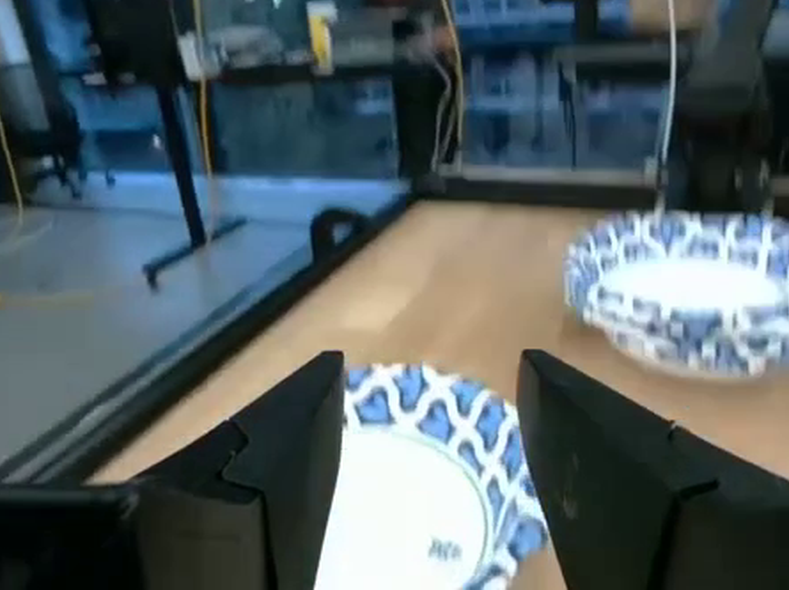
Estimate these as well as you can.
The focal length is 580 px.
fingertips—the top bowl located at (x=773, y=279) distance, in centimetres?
42.6 cm.
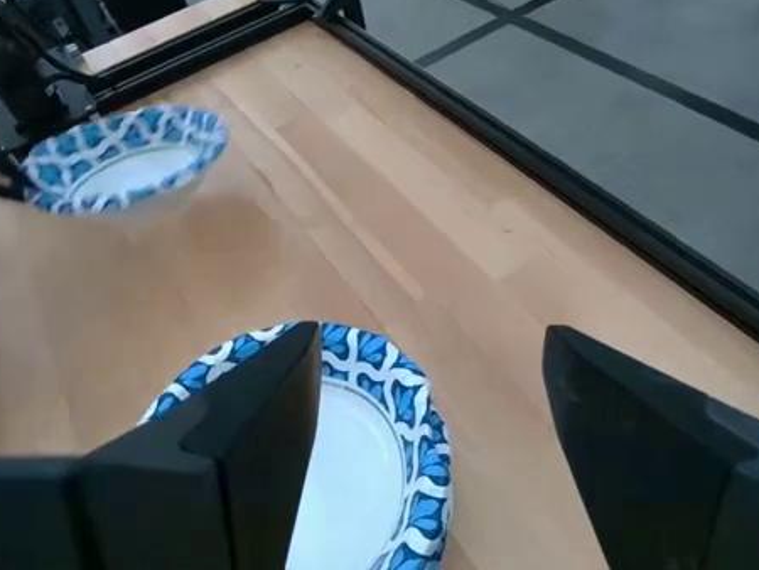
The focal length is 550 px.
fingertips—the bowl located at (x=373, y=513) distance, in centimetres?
24.0 cm.
